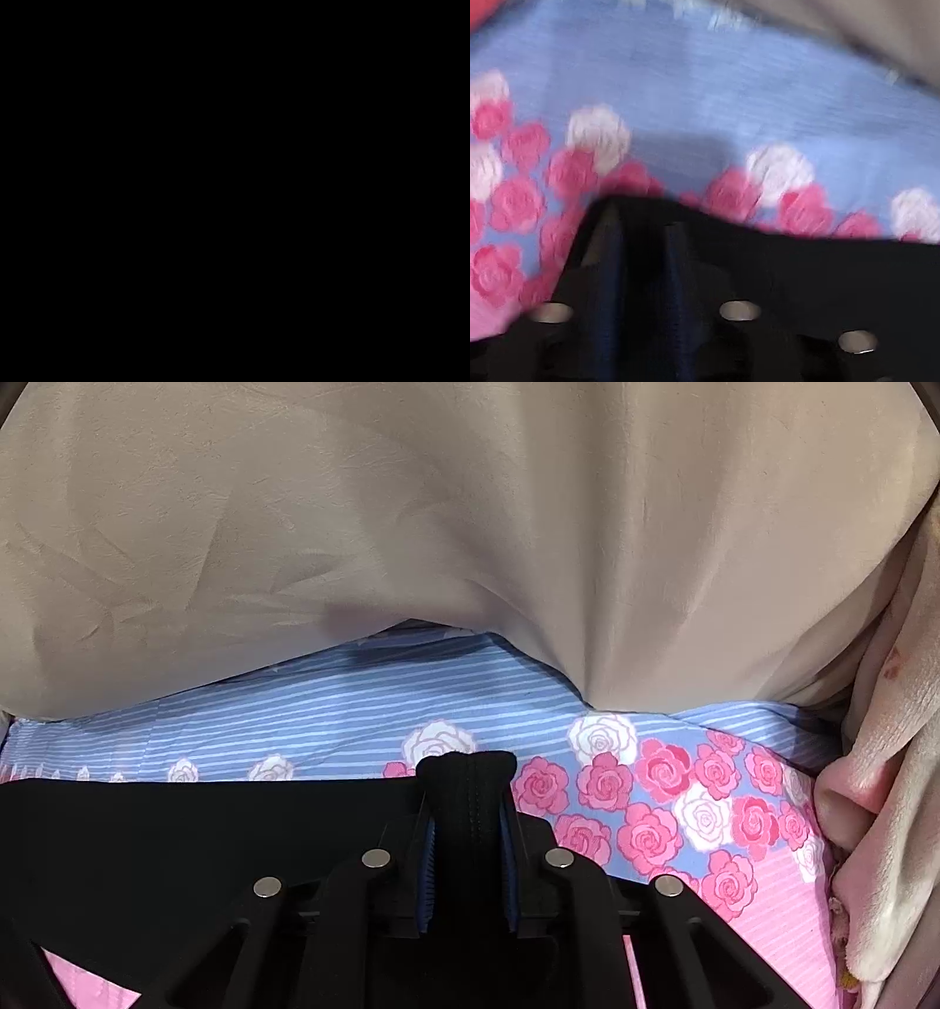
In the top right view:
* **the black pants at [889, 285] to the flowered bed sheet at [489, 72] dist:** 0.284 meters
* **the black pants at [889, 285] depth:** 0.185 meters
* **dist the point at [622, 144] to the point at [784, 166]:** 0.092 meters
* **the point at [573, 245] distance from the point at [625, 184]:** 0.043 meters
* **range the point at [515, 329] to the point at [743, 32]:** 0.234 meters
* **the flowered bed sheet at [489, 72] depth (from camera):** 0.227 meters
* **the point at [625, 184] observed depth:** 0.203 meters
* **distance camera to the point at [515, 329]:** 0.069 meters
